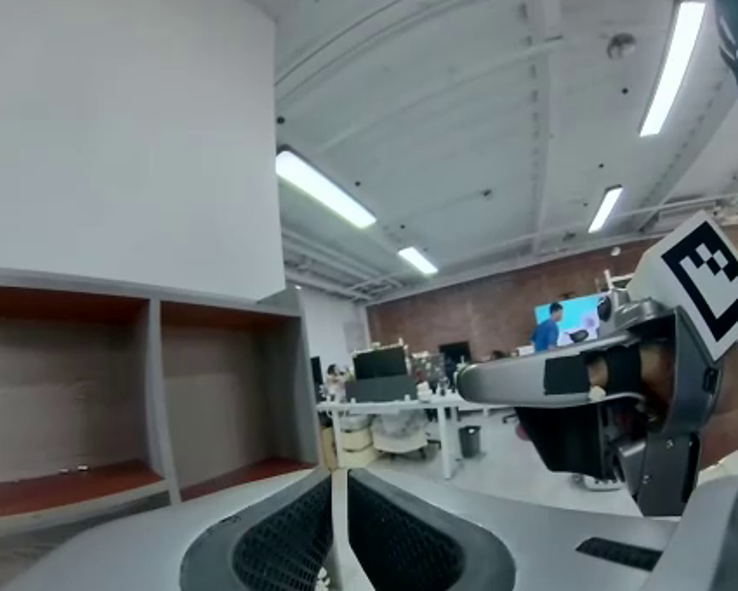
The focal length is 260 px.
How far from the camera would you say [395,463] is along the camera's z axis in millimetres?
2553

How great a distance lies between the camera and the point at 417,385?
2438 millimetres

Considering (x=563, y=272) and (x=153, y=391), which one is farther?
(x=563, y=272)

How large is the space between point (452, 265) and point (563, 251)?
203.6 cm

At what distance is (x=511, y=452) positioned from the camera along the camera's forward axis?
92.77 inches

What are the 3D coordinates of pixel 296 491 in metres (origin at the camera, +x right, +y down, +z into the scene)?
(-0.024, 0.066, 0.071)

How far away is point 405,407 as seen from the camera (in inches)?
92.71

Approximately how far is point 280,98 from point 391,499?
2094 millimetres

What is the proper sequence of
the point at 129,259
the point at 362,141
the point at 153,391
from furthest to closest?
the point at 362,141
the point at 129,259
the point at 153,391

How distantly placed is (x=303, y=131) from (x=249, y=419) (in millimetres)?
2068

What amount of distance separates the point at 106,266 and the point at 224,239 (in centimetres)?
24.1

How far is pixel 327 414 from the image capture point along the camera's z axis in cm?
296.1

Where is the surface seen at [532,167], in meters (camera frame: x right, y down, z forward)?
(1.744, -1.396, 2.569)

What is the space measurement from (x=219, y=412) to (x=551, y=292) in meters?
5.163

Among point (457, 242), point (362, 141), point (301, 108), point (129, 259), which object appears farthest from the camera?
point (457, 242)

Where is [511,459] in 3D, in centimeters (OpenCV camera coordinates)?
(148.8, 157.7, 219.7)

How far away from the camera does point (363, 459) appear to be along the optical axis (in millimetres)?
2563

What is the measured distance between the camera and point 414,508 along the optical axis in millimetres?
64

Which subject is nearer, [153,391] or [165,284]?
[153,391]

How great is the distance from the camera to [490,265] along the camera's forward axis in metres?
4.752

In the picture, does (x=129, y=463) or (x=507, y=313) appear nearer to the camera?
(x=129, y=463)

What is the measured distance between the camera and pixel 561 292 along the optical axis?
4.144 metres

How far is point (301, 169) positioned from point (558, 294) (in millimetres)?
4526
